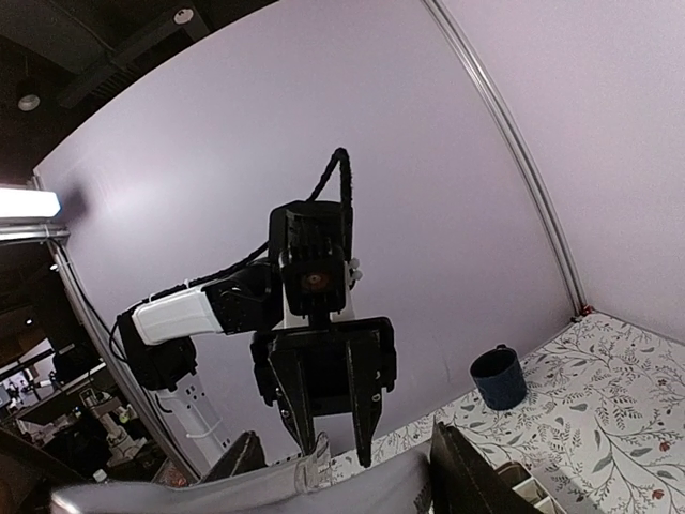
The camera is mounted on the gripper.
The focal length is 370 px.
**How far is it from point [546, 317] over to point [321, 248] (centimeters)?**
My estimate is 74.9 centimeters.

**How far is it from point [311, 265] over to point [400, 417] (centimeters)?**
My estimate is 67.3 centimeters.

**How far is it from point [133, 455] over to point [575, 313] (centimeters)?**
My estimate is 153.7 centimeters.

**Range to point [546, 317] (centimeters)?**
I'd estimate 74.7 centimeters.

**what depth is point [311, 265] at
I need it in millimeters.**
Around 187 millimeters.

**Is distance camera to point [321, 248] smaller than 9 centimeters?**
No

